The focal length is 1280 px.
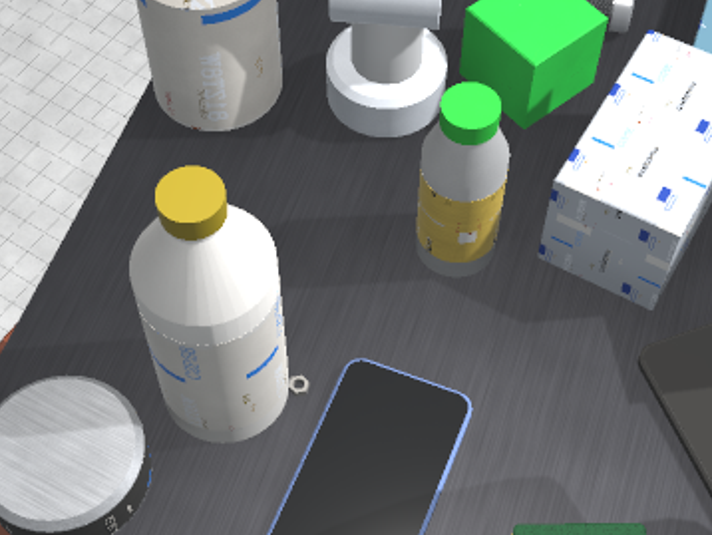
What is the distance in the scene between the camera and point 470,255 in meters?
0.710

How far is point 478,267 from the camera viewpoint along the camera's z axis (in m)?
0.726

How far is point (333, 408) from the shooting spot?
0.674 meters

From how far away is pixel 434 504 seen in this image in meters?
0.647

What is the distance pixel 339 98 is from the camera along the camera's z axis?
76.8 cm

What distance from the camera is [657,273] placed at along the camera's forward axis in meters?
0.686

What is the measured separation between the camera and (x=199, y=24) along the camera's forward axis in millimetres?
700

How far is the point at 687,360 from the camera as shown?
0.689 m
